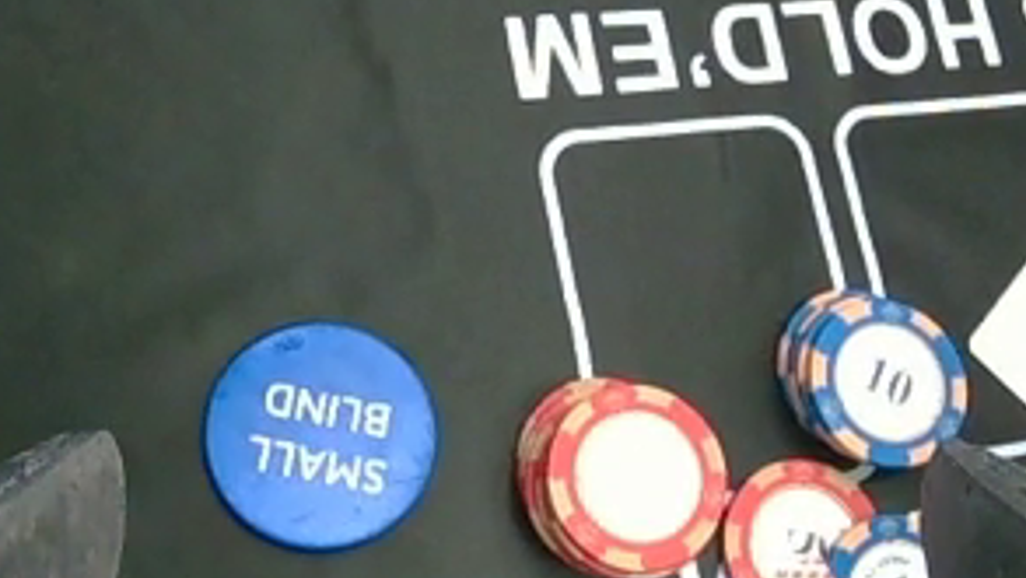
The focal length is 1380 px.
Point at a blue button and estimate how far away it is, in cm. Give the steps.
Pixel: (320, 415)
Opposite edges: (204, 436), (435, 436)
Span in the image = 435 − 204 = 231 px
True span ≈ 4.9 cm
Depth = focal length × true span ÷ span in the image = 1380 × 4.9 ÷ 231 = 29.3 cm
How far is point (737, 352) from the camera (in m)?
0.326
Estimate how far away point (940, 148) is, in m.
0.356
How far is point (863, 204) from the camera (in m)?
0.346
